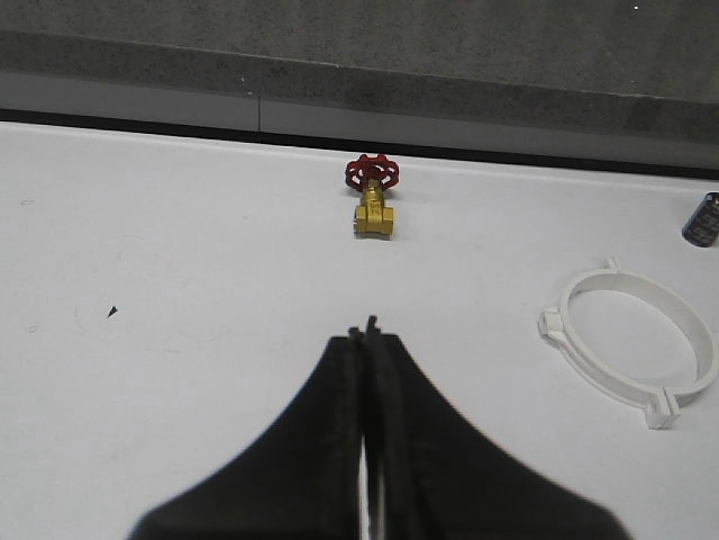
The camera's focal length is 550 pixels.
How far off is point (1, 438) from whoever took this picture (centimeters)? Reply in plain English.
The distance between the lens and point (1, 438) is 33.4 centimeters.
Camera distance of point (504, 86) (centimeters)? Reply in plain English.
Point (504, 86) sits 53.4 centimeters from the camera.
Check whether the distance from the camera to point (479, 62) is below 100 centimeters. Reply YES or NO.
YES
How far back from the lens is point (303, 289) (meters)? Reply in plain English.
Point (303, 289) has a depth from the camera of 0.445 meters.
